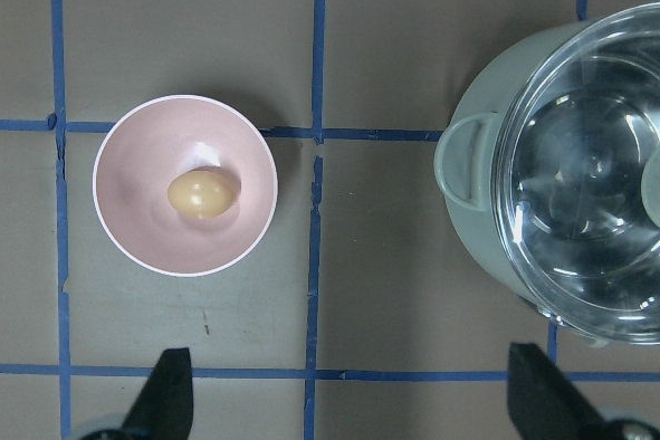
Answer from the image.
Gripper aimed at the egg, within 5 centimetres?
No.

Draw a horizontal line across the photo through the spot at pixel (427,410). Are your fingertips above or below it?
In the photo, the fingertips are above the spot at pixel (427,410).

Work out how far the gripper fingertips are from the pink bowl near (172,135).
About 34.9 centimetres straight-line.

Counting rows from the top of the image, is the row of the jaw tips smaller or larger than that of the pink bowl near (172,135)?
The row number is larger for the jaw tips.

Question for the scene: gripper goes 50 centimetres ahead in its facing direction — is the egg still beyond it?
No.

